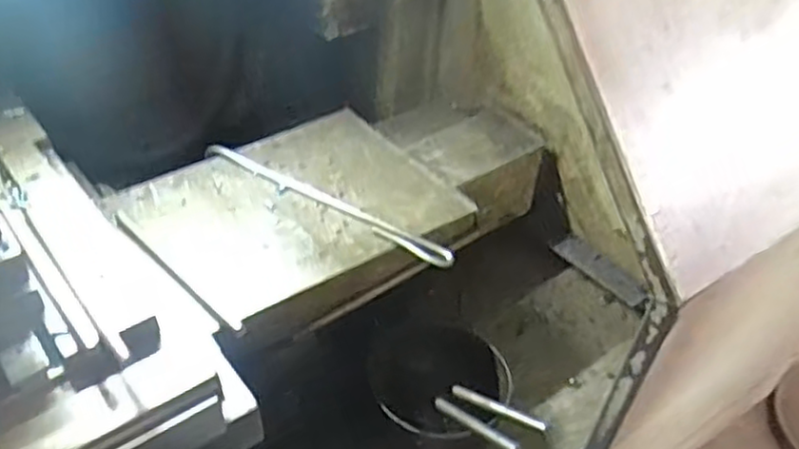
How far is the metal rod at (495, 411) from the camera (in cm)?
85.4
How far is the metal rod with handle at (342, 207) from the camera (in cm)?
92.1
